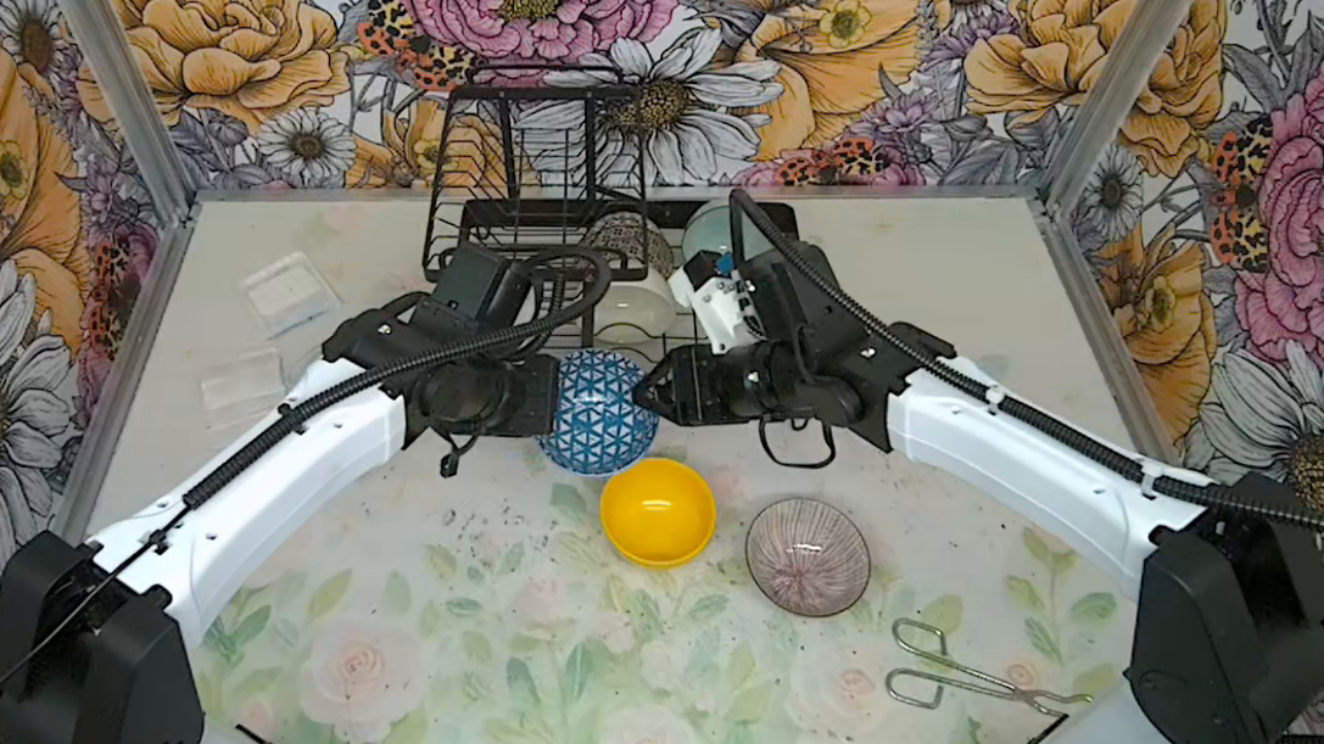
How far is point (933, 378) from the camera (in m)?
0.581
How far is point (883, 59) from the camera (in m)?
1.120
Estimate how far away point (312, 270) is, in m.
1.150
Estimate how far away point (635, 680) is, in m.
0.843
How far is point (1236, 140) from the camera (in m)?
0.950
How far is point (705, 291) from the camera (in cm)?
79.0
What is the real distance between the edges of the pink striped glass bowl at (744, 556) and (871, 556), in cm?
11.9
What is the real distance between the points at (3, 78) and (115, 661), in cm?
71.0
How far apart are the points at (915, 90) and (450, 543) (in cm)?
78.1
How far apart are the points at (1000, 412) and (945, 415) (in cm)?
3.1
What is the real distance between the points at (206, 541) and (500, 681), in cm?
46.3
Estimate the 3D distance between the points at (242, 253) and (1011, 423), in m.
0.940
